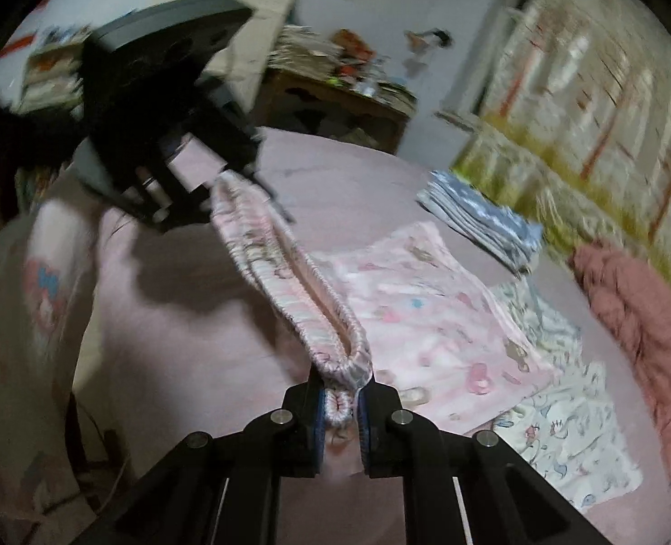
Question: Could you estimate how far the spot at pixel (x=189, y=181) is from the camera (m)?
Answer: 0.319m

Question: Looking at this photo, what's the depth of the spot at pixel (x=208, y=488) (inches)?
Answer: 1.9in

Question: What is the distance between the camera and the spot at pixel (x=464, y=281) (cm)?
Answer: 32.3cm

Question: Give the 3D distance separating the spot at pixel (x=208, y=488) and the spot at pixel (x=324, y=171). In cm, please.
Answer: 55.1cm

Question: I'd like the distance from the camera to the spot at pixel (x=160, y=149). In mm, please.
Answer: 118mm

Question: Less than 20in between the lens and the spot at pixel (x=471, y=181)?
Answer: no

